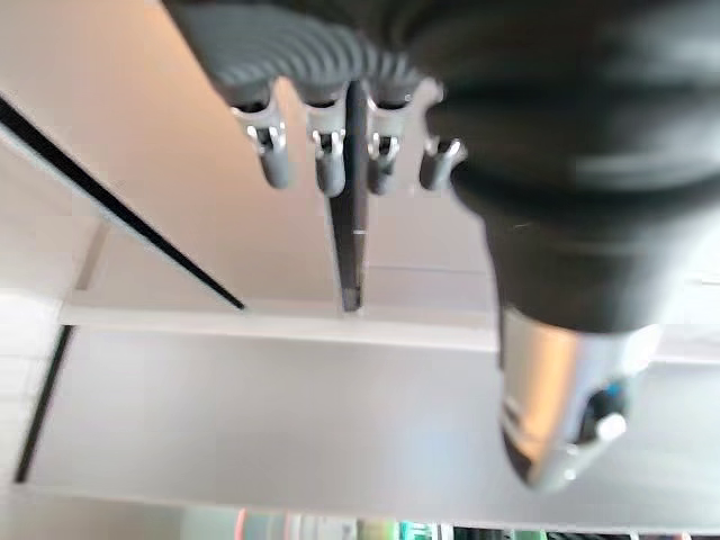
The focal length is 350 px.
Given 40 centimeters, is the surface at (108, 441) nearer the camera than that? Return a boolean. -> False
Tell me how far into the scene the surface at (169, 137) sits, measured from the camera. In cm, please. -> Approximately 27.0 centimeters
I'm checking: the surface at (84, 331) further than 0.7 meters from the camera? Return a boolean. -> True
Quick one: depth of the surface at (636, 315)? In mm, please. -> Approximately 65 millimeters
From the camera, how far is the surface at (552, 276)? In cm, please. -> Approximately 6.5 centimeters
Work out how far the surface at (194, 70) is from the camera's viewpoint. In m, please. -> Approximately 0.205 meters
